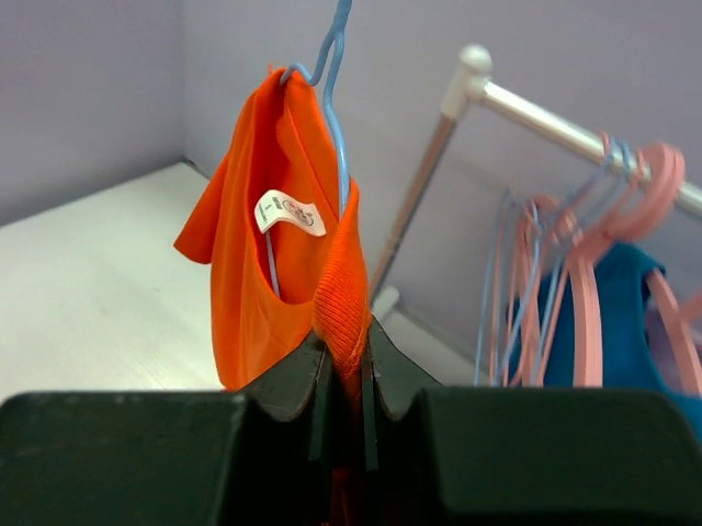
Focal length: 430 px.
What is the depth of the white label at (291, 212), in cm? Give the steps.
Actual size ≈ 2.7 cm
Edge pixels: (254, 210), (318, 214)
Size in pixels = √((318 − 254)² + (214 − 210)²) = 64 px
Distance from the camera = focal length × actual size ÷ size in pixels = 430 × 2.7 ÷ 64 = 18.1 cm
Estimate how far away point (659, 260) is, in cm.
56.0
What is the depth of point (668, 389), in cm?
34.4
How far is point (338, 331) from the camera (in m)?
0.114
